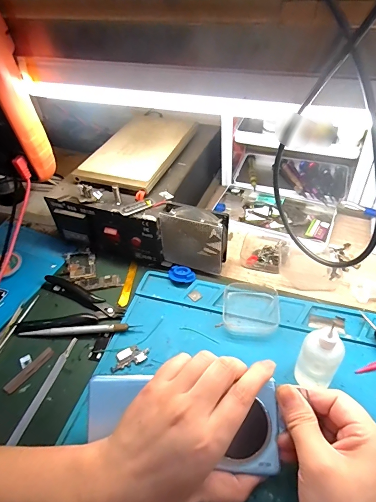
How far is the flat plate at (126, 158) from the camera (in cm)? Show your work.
Edge pixels: (71, 173), (197, 124)
Physical size across the line of sight ≈ 20.3 cm
Apparent size = sqrt((197 - 71)^2 + (173 - 124)^2) = 135 px
Focal length ≈ 330 px
Depth = focal length * physical size / apparent size = 330 * 20.3 / 135 = 49.6 cm
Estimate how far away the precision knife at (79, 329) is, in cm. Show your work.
Edge pixels: (18, 335), (139, 325)
Physical size across the line of sight ≈ 14.2 cm
Apparent size = sqrt((139 - 18)^2 + (335 - 325)^2) = 121 px
Depth = focal length * physical size / apparent size = 330 * 14.2 / 121 = 38.7 cm
